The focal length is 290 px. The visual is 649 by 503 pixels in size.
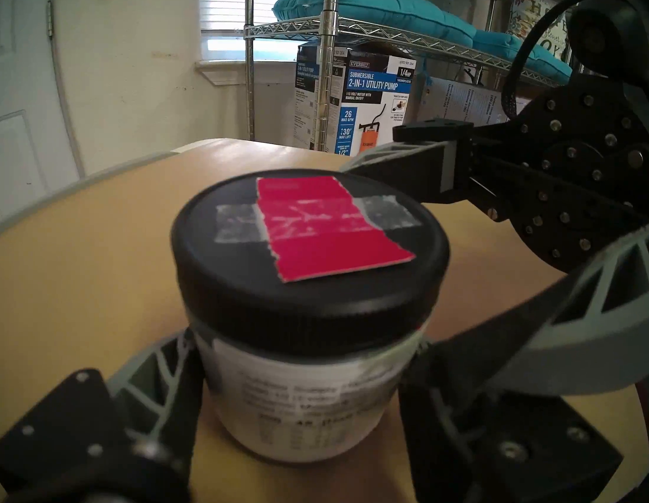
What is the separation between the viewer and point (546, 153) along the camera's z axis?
0.12 metres

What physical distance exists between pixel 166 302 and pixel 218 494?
100 mm

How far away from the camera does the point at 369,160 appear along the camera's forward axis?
0.13 metres

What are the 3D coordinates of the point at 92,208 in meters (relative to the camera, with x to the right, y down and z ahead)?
(-0.201, -0.038, 0.220)

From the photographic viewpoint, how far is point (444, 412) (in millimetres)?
64

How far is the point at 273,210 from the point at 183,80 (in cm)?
95.4

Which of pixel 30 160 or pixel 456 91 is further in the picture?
pixel 456 91

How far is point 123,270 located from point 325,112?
1.650ft

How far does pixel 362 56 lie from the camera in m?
0.57

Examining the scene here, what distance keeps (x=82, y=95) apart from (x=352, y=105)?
0.75 m

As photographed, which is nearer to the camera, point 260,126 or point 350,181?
point 350,181

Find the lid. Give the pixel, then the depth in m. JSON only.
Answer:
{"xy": [310, 248], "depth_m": 0.066}

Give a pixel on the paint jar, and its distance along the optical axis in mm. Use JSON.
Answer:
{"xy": [305, 393], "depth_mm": 66}

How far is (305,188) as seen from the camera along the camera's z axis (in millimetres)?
87

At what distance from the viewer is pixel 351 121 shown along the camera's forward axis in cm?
64.7

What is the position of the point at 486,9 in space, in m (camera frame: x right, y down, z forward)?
(0.810, -1.184, 1.182)

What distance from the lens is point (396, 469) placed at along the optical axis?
0.314ft

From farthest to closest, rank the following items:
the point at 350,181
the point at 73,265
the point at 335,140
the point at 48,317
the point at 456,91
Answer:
the point at 456,91, the point at 335,140, the point at 73,265, the point at 48,317, the point at 350,181

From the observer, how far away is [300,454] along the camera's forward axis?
8.5cm
